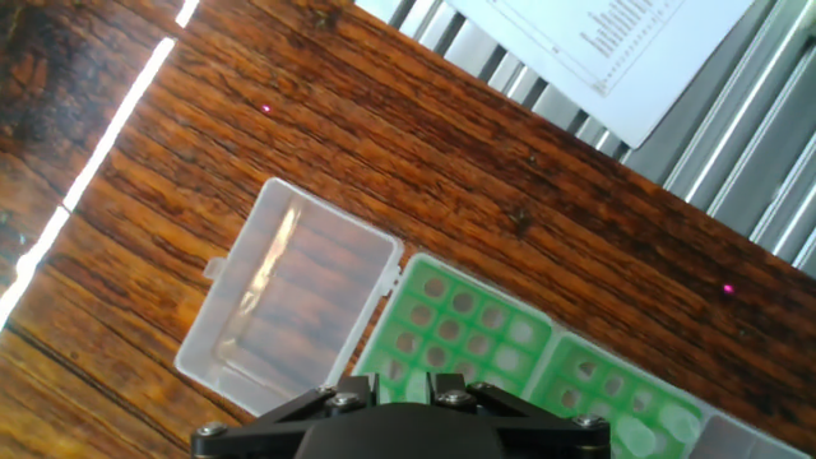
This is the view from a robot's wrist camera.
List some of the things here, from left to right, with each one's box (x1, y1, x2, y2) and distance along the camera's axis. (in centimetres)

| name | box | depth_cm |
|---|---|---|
| clear plastic box | [176, 178, 807, 459] | 44.3 |
| green perforated tray | [354, 255, 552, 402] | 31.2 |
| corrugated metal panel | [358, 0, 816, 275] | 44.6 |
| white printed paper | [448, 0, 752, 148] | 44.1 |
| green perforated tray | [529, 335, 703, 459] | 31.1 |

